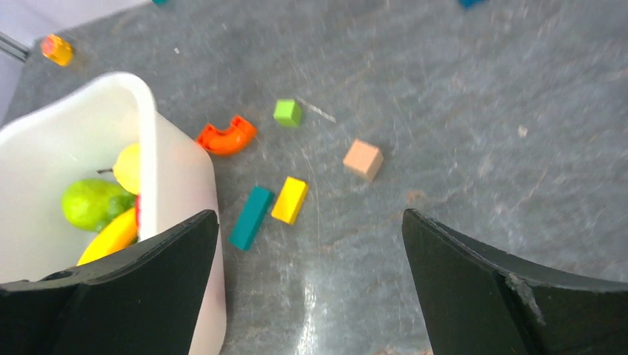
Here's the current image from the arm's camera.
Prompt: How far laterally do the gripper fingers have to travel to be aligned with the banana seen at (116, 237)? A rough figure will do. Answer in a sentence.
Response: Centering the tool tip on the banana seen at (116, 237) calls for a sideways translation of 0.23 meters to the left.

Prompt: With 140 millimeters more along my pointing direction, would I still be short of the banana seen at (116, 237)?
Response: no

